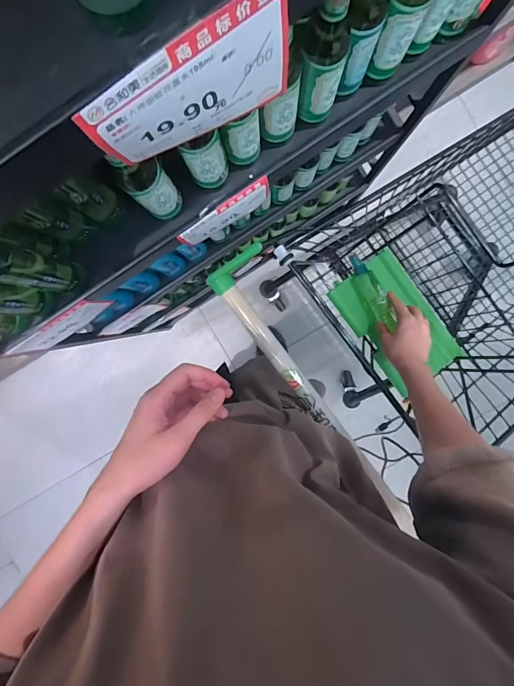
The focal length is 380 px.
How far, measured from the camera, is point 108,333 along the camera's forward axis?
82.4 centimetres

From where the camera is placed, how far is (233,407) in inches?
17.50

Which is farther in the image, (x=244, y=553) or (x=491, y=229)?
(x=491, y=229)

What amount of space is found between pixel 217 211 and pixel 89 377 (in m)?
1.208

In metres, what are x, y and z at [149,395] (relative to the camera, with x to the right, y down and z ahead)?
(-0.100, 0.049, 0.353)

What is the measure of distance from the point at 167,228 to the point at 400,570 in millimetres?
462

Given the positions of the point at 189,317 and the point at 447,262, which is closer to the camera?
the point at 447,262

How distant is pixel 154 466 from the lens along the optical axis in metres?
0.323

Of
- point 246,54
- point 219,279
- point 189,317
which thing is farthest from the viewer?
point 189,317

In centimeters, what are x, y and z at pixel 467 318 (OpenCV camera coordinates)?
(55.7, -6.5, 100.5)

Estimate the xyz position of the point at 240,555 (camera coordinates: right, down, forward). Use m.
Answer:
(-0.012, 0.144, 0.258)

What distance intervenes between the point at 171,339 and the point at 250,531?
1.189m

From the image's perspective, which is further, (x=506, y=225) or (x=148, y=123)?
(x=506, y=225)

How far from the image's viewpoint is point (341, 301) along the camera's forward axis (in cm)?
72.7

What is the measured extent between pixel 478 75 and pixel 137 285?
1300 mm

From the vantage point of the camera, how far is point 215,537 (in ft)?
0.916

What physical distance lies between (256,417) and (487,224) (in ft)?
2.789

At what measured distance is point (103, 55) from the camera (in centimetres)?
23.7

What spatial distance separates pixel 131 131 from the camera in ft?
0.820

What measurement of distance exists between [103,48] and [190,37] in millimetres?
65

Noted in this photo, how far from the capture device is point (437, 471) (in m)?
0.347

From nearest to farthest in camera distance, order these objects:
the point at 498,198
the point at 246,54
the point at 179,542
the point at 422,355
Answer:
the point at 246,54, the point at 179,542, the point at 422,355, the point at 498,198

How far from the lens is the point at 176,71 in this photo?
0.742ft
